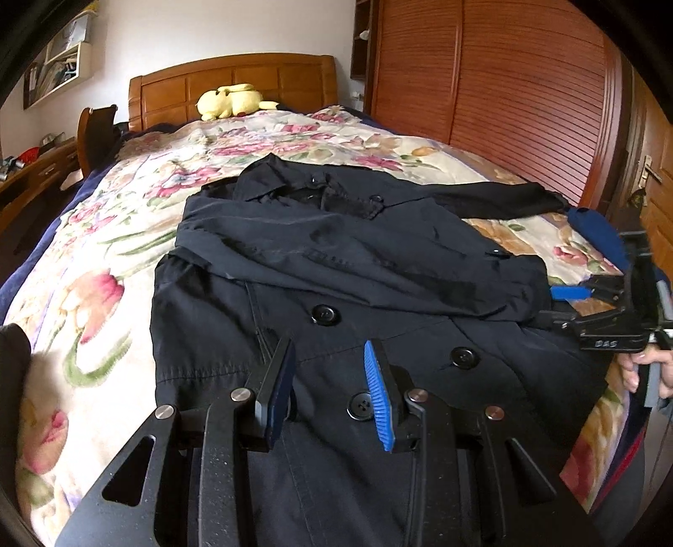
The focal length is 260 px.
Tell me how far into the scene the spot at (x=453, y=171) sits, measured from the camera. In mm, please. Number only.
589
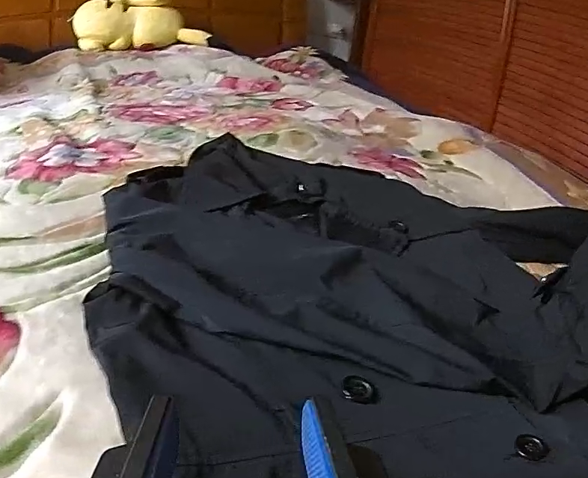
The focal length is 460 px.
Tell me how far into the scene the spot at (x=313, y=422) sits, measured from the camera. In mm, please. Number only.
104
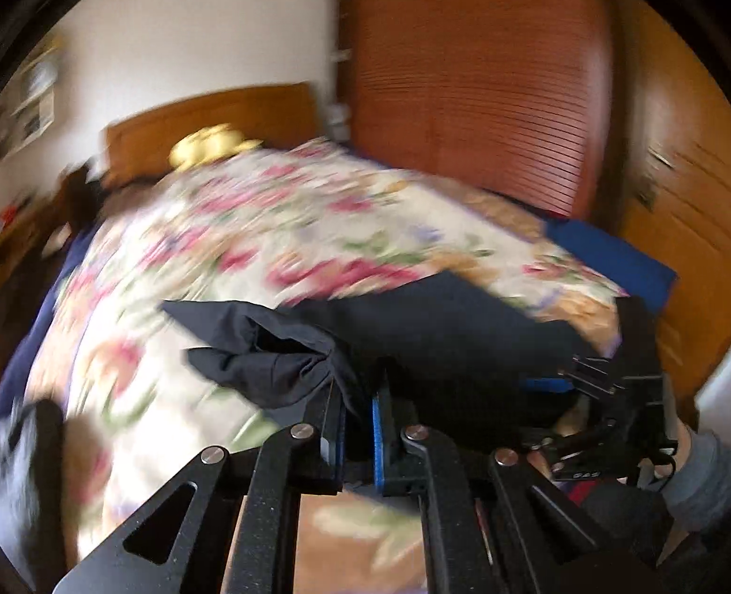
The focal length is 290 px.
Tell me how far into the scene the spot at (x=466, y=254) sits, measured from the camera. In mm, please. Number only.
588
